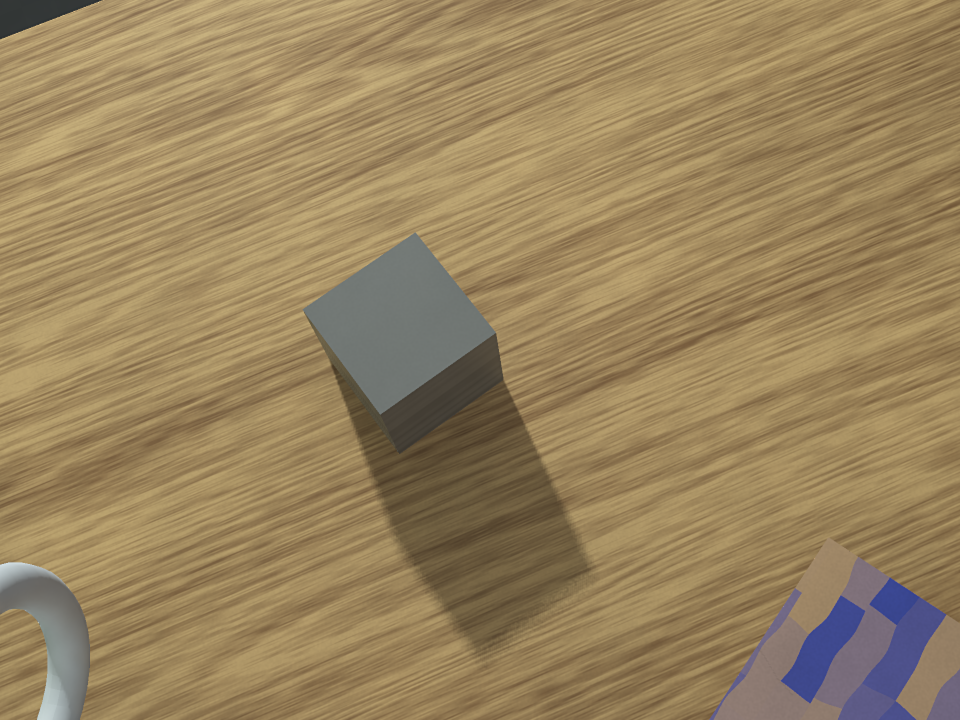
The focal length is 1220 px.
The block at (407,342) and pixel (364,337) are 0.011 m apart.
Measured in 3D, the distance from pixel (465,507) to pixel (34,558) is 0.120 m.
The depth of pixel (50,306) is 0.364 m.
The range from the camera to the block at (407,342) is 0.313 m.
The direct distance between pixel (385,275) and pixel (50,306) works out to 0.112 m.
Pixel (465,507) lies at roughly 0.334 m from the camera.
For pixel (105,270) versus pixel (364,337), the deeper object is pixel (105,270).
